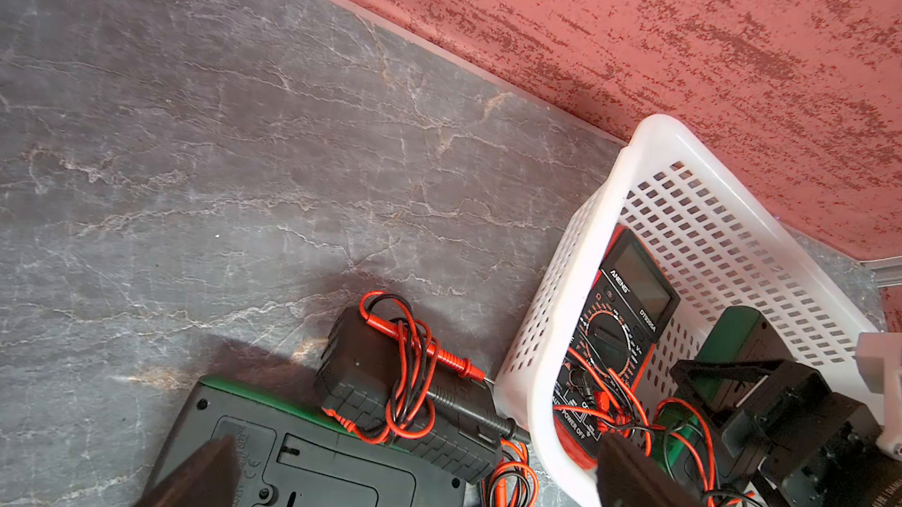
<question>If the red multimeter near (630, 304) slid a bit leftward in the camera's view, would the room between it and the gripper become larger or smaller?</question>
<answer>Smaller.</answer>
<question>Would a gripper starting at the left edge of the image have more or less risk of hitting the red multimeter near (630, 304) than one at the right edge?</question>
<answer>Less.</answer>
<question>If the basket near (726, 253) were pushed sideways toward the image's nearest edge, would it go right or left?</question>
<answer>Right.</answer>
